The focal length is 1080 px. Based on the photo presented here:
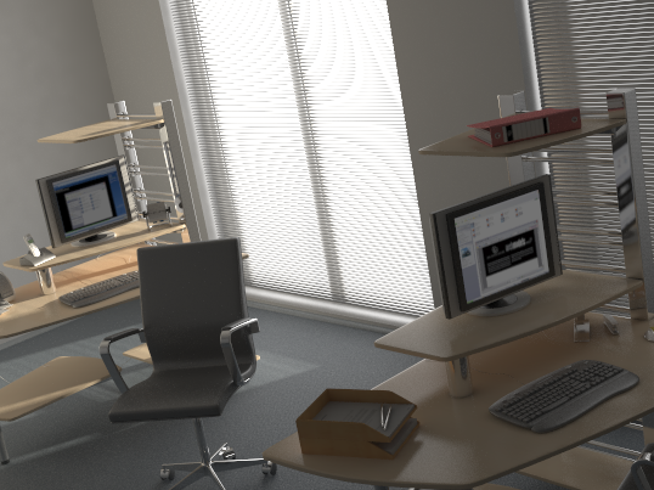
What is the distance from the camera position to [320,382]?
5743mm

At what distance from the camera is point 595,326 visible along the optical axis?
3.92m

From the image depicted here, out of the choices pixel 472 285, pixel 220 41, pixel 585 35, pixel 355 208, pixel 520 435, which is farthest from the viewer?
pixel 220 41

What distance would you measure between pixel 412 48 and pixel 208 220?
239 centimetres

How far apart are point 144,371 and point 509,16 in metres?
2.98

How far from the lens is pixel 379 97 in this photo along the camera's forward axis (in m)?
5.83

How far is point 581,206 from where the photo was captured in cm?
508

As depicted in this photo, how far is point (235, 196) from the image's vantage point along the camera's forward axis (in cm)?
709

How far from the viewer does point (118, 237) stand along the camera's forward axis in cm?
584

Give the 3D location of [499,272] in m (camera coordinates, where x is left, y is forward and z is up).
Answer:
(-0.59, 3.73, -0.10)

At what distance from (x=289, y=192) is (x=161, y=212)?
1.03m

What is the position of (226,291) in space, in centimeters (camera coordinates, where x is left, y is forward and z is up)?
(44, 475, -20)

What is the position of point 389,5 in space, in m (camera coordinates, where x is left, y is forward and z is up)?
(-0.32, 5.47, 1.22)

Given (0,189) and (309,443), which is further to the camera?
(0,189)

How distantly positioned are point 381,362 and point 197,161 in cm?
215

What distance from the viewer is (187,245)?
189 inches

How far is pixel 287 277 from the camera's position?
6933mm

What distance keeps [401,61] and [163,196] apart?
263 centimetres

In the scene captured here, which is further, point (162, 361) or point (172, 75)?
point (172, 75)

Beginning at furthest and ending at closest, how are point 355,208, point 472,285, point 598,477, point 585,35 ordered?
point 355,208
point 585,35
point 598,477
point 472,285

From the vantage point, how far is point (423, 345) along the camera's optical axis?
360cm

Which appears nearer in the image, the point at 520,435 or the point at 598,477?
the point at 520,435

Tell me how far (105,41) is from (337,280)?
8.14ft
